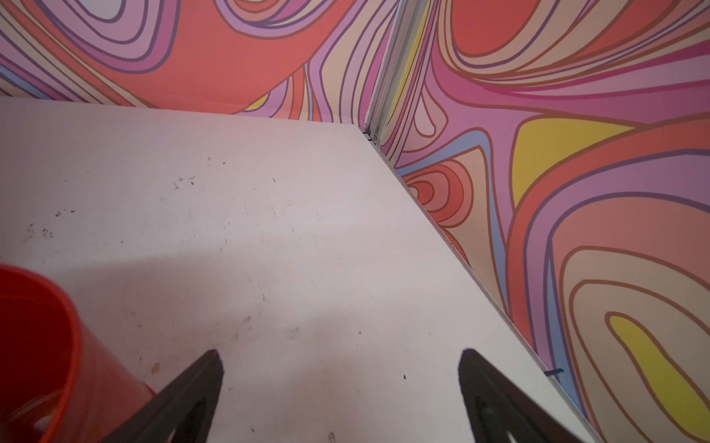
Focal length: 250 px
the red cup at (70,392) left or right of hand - left
